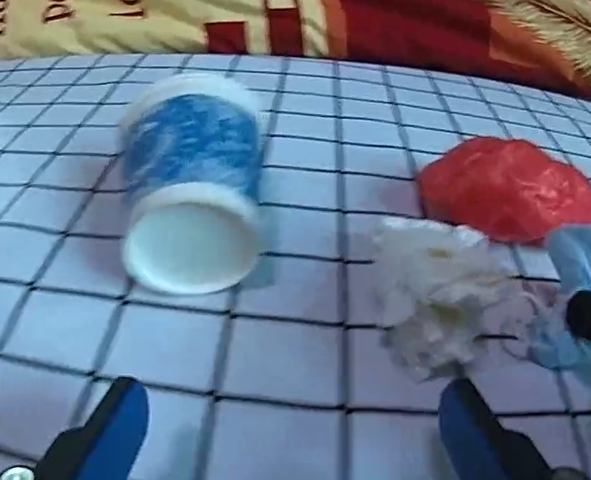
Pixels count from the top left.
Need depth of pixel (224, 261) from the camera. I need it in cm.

18.5 cm.

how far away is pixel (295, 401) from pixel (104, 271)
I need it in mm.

104 mm.

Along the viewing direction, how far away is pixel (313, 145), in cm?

30.0 cm.

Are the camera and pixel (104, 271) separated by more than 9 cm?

Yes.

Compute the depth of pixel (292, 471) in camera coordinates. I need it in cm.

13.6 cm.

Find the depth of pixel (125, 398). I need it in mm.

92 mm.

